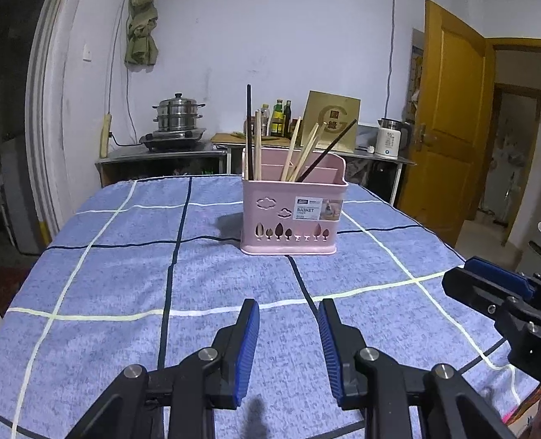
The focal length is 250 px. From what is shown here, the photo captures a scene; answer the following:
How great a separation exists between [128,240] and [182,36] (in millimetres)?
1630

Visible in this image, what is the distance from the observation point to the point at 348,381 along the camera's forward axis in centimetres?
6.2

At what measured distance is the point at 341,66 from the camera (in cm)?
150.3

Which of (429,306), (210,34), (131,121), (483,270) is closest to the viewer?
(483,270)

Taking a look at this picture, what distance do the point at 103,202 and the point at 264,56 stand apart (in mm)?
1444

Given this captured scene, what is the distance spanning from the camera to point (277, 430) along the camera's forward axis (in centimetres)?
13.9

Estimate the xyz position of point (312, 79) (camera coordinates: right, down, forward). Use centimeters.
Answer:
(26.5, -97.6, 153.7)

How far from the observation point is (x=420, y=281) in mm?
316

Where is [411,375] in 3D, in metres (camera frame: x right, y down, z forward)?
(0.044, 0.049, 0.059)

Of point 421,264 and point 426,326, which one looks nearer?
point 426,326

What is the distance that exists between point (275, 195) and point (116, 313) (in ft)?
0.809

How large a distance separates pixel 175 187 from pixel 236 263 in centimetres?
35.6

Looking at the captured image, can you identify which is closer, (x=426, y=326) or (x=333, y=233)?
(x=426, y=326)

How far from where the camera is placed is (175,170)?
1315mm

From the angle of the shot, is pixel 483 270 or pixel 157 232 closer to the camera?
pixel 483 270

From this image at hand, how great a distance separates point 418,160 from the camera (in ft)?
4.701

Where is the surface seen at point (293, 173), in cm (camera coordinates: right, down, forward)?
(3.3, -6.7, 36.3)

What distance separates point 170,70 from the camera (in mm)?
1401

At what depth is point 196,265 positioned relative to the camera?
0.319m

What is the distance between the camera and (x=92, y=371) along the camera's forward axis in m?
0.158

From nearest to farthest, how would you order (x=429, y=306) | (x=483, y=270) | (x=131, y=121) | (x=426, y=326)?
(x=483, y=270) < (x=426, y=326) < (x=429, y=306) < (x=131, y=121)

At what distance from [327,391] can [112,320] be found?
22.9cm

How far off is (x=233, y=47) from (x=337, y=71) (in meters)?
0.727
